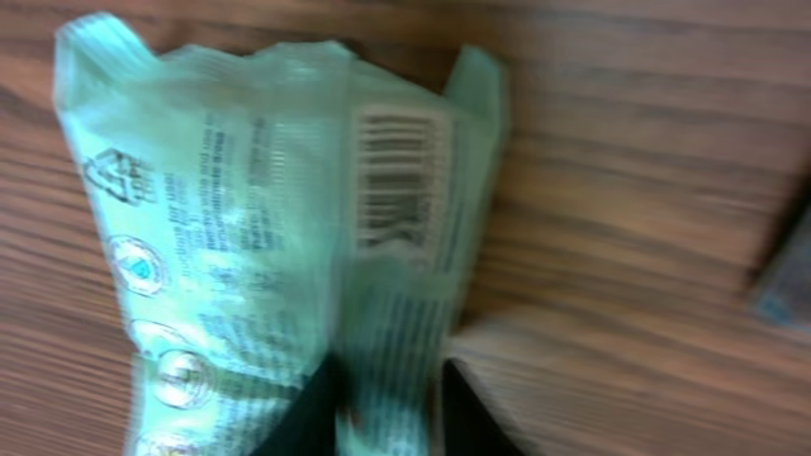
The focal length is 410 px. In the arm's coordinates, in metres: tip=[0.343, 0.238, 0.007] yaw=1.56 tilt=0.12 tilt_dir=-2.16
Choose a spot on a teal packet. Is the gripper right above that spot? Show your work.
Teal packet: pixel (285, 171)
Where the gripper would land: (401, 377)
Error right in the picture ≈ -0.025 m
Error up in the picture ≈ 0.047 m
Picture right, in the arm's axes = (cos(yaw), sin(yaw)) = (cos(1.56), sin(1.56)) = (0.011, 1.000)
Picture up, in the arm's axes = (-sin(yaw), cos(yaw)) = (-1.000, 0.011)
Move = error right · picture right + error up · picture up = -0.025 · (0.011, 1.000) + 0.047 · (-1.000, 0.011) = (-0.047, -0.024) m
Goal = tip + move = (0.343, 0.238) + (-0.047, -0.024) = (0.296, 0.214) m
Length of the move = √((-0.047)² + (-0.024)²) = 0.053 m
Lined up (within 0.02 m)? 0.053 ≥ 0.02, so no
